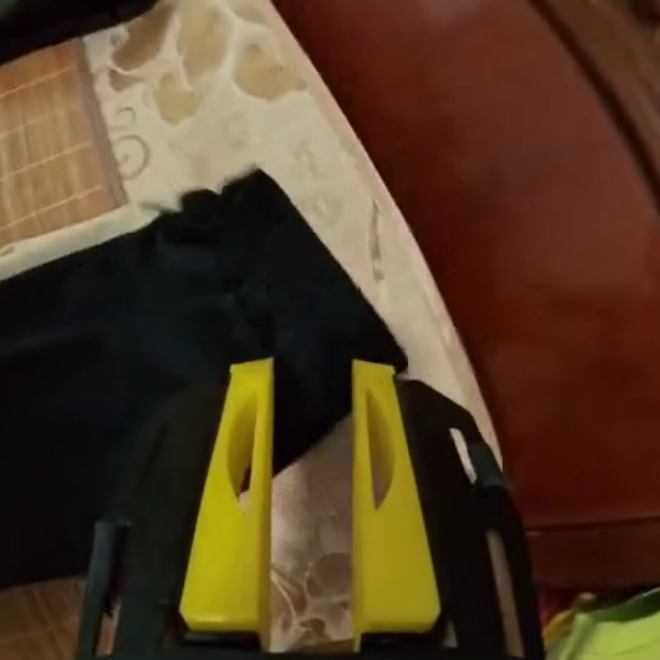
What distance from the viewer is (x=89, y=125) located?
1.101ft

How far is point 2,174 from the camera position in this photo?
304 millimetres

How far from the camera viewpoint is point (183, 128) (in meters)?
0.358

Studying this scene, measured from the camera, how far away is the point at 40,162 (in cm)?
31.7

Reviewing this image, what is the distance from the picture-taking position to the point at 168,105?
358 mm

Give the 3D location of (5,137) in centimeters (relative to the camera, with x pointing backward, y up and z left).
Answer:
(-31.1, 20.4, 31.8)

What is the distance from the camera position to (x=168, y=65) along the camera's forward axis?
36.8 centimetres

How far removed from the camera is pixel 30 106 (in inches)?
12.74

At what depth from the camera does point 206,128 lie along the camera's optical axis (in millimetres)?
361

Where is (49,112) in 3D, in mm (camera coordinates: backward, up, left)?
(-328, 228, 276)

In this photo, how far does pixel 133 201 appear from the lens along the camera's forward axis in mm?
333
